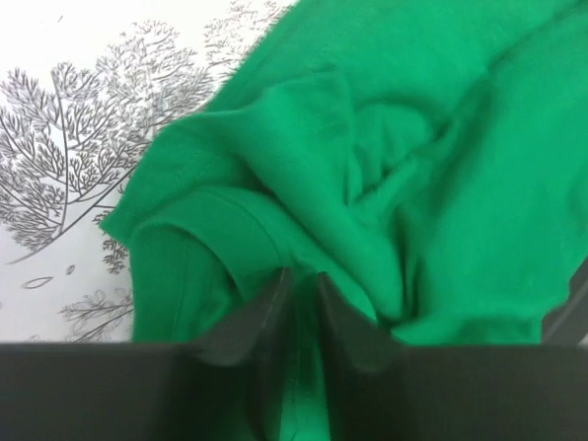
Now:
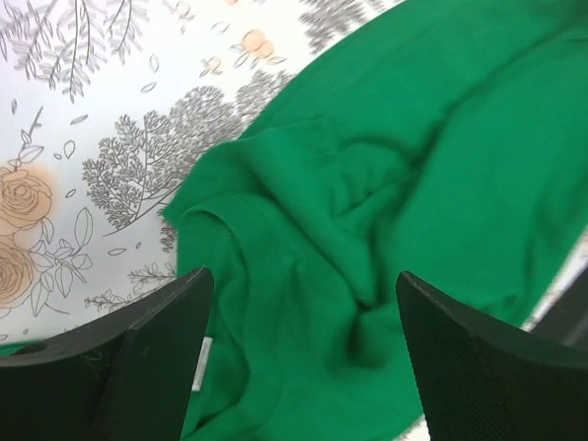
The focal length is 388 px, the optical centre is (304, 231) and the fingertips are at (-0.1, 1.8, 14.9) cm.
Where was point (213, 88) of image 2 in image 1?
[163, 21]
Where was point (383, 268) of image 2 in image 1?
[421, 272]
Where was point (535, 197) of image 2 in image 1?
[570, 179]
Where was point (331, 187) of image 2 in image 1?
[344, 168]
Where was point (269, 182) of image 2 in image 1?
[263, 168]
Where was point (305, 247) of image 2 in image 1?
[312, 252]
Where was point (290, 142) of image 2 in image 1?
[289, 105]
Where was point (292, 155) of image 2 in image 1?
[293, 125]
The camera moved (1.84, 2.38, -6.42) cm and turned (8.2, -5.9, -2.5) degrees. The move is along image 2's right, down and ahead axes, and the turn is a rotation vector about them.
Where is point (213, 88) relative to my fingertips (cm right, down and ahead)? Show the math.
In image 1: (163, 21)
Lens distortion: small
With the camera's turn undone = (163, 21) rotated by (-8.2, 5.9, 2.5) degrees = (221, 88)
Shift in x = 221 − 213 = 8 px, too small to triangulate
Estimated depth ≈ 20.4 cm
Right of the camera = (x − centre x) × depth / focal length = (213 − 304) × 20.4 / 388 = -4.8 cm
Down from the camera = (y − centre y) × depth / focal length = (88 − 231) × 20.4 / 388 = -7.5 cm
Offset = (right, down, depth) − fingertips = (-4.8, -7.5, 20.4) − (-0.1, 1.8, 14.9) = (-4.7, -9.3, 5.5) cm
Is that point where the fingertips would close? no
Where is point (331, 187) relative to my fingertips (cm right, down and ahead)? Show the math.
In image 1: (344, 168)
Lens distortion: small
With the camera's turn undone = (344, 168) rotated by (-8.2, 5.9, 2.5) degrees = (386, 226)
Shift in x = 386 − 331 = 55 px
Pixels from centre = 386 − 304 = 82 px
Depth = (focal length × move right − pixels from centre × move ahead) / shift = (388 × 1.84 − 82 × (-6.42)) / 55 = (713.92 − (-526.44)) / 55 = 1240.36 / 55 = 22.6 cm
Right of the camera = (x − centre x) × depth / focal length = (331 − 304) × 22.6 / 388 = 1.6 cm
Down from the camera = (y − centre y) × depth / focal length = (187 − 231) × 22.6 / 388 = -2.6 cm
Offset = (right, down, depth) − fingertips = (1.6, -2.6, 22.6) − (-0.1, 1.8, 14.9) = (1.7, -4.4, 7.7) cm
Is that point where the fingertips would close? no
